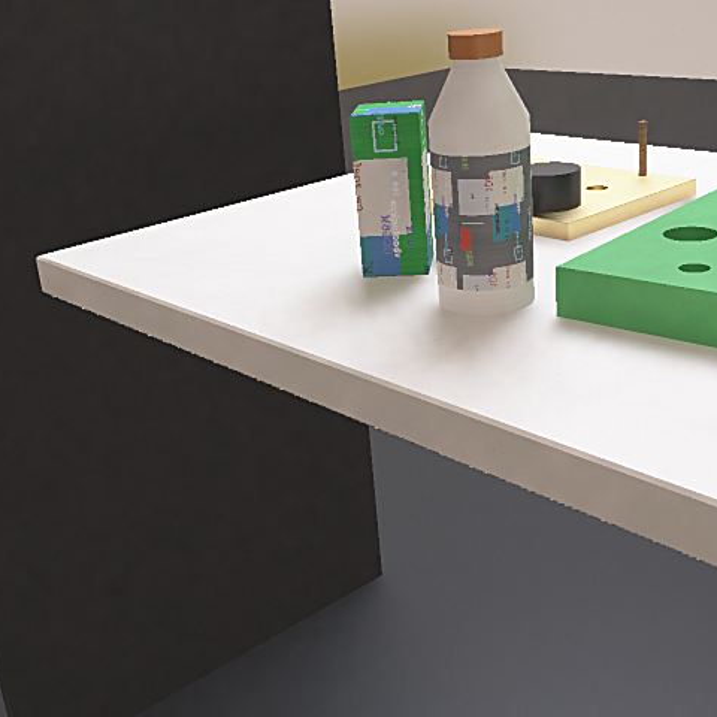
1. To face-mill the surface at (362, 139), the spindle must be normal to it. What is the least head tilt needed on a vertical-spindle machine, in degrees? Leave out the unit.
90
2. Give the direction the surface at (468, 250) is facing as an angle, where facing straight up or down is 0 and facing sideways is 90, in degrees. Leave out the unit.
90
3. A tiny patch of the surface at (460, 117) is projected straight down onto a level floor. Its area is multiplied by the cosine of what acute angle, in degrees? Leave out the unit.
63
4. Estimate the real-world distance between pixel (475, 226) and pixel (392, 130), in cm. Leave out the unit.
10.5
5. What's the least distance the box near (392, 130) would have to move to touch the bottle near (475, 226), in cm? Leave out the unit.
3.7
